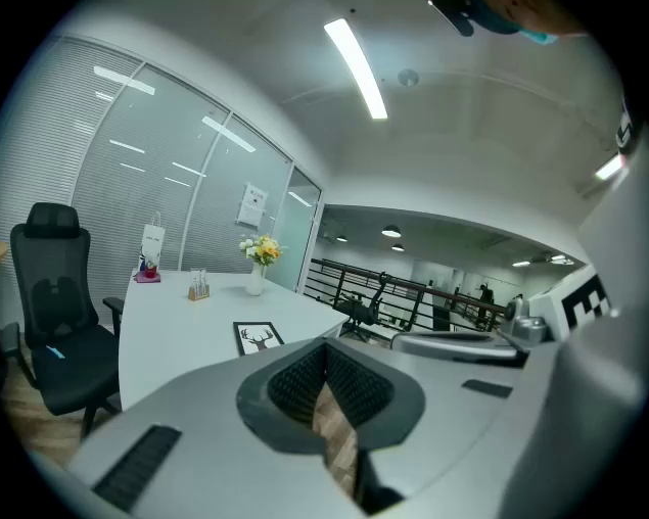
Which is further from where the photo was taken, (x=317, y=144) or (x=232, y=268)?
(x=317, y=144)

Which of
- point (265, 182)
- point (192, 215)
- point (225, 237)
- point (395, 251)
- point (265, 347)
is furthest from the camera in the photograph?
point (395, 251)

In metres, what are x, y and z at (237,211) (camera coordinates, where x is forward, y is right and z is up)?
(1.647, -1.033, 0.567)

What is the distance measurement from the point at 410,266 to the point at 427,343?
19.382 feet

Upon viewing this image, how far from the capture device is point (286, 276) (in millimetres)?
2770

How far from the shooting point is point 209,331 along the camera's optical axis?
1.359 feet

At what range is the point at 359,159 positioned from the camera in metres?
2.853

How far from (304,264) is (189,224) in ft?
6.741

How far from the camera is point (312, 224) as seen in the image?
298.7 cm

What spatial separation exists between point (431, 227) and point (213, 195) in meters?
6.014

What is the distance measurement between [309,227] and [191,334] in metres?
2.729

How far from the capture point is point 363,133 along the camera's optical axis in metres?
2.721

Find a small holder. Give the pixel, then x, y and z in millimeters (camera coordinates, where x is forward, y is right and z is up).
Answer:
(198,289), at (604, -595, -144)

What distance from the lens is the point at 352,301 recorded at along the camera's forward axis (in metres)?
2.115

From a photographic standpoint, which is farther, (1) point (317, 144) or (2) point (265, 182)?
(1) point (317, 144)

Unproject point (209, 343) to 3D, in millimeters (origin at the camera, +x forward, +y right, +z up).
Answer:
(360, -342, -252)

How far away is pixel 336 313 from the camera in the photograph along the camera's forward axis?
0.931 meters

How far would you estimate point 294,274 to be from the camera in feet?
9.580
